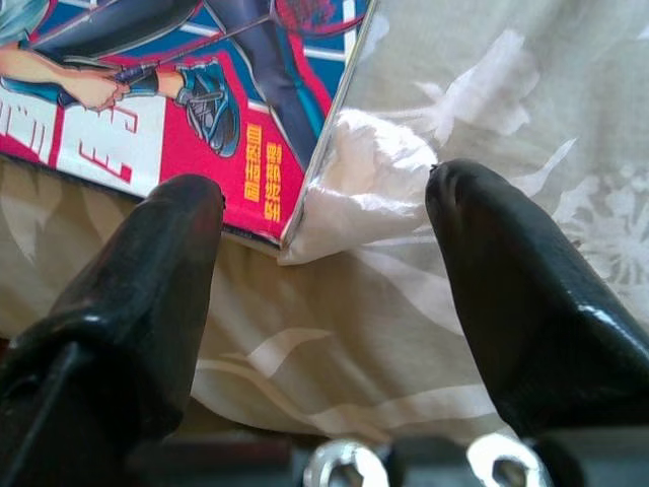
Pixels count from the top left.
| the surface at [204, 28] distance to camera | 17.0 cm |
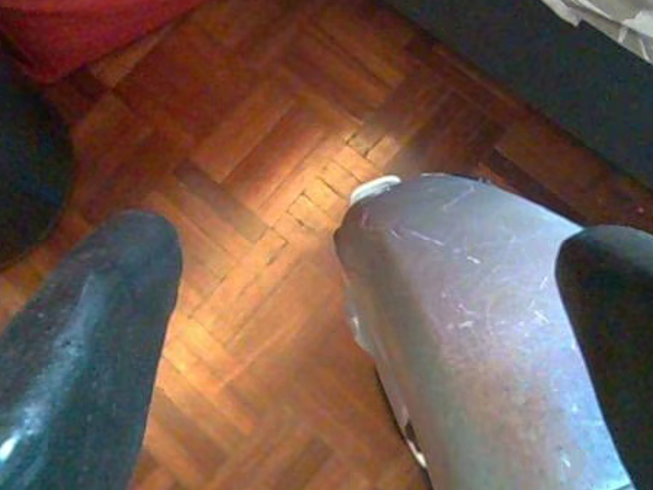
| the surface at [442, 223] distance to camera | 17.5 cm |
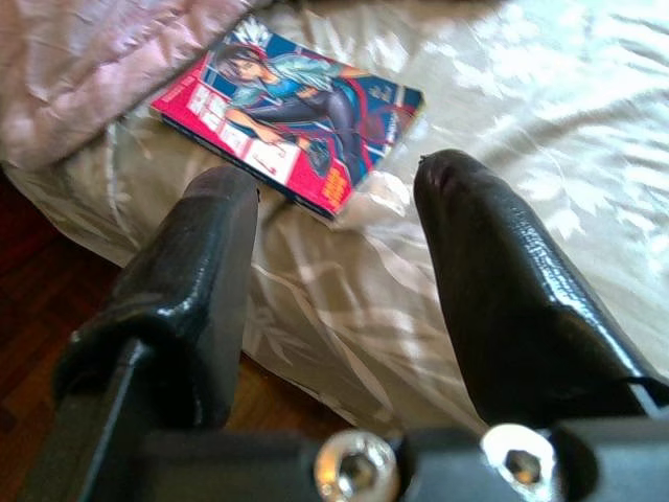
| the surface at [416, 149] distance to camera | 39.0 cm |
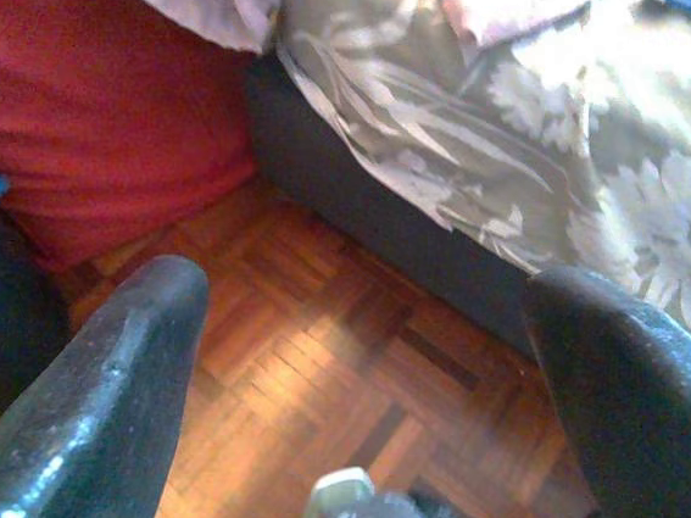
| the surface at [233, 363] distance to camera | 67.3 cm |
